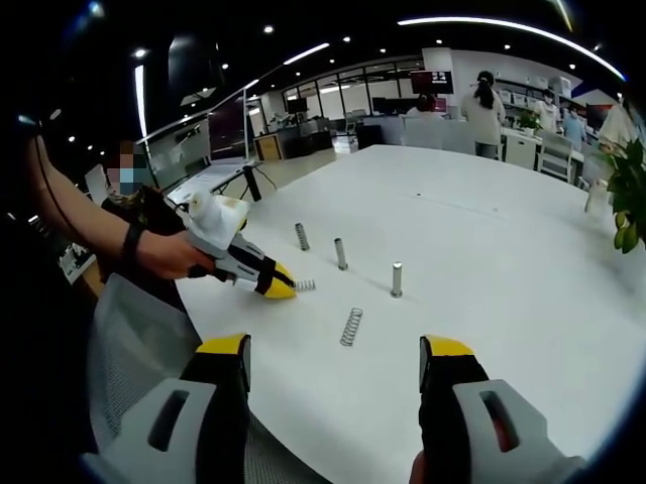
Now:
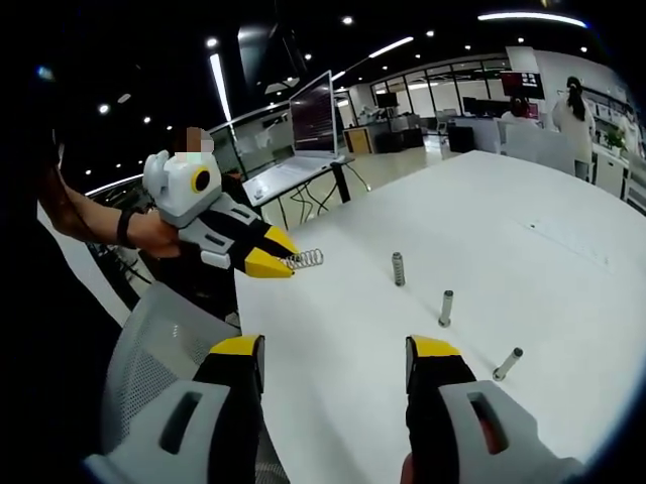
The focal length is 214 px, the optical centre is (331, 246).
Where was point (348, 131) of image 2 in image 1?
[259, 139]
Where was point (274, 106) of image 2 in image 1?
[187, 118]
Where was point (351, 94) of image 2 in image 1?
[263, 101]
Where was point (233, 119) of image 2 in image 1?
[148, 135]
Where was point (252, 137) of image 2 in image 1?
[166, 153]
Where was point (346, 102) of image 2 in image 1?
[257, 110]
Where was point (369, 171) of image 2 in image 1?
[279, 174]
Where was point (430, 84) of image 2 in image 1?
[341, 87]
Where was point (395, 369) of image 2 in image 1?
[313, 306]
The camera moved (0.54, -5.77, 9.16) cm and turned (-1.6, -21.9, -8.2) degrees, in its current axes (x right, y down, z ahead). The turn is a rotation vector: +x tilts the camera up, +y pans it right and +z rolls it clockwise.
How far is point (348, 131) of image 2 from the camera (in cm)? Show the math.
In image 1: (259, 139)
Lens distortion: too large to triangulate
Depth by eye ~ 474.4 cm
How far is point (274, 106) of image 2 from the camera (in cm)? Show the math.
In image 1: (187, 118)
Lens distortion: too large to triangulate
Depth by eye ~ 480.3 cm
